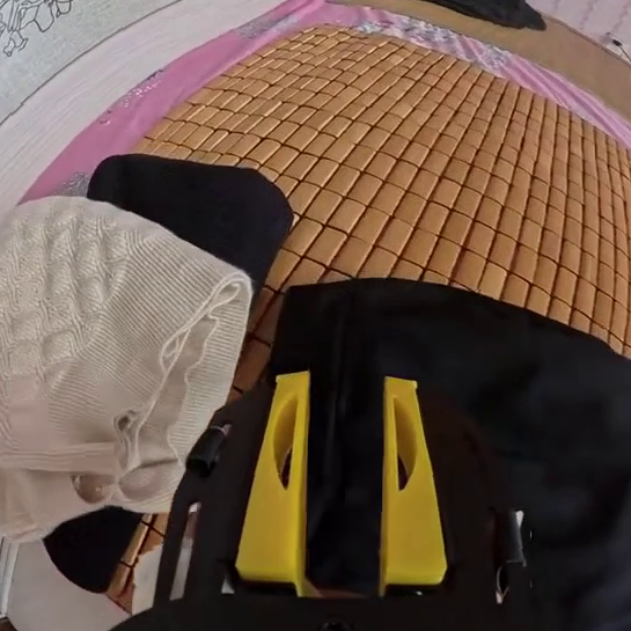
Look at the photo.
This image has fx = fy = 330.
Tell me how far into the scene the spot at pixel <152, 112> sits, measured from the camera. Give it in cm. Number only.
42.7

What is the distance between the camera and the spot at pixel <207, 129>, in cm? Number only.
39.3

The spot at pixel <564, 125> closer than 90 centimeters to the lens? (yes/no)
yes

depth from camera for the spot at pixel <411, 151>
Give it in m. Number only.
0.362

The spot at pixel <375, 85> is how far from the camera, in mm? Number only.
431

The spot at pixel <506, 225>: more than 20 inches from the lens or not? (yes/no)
no

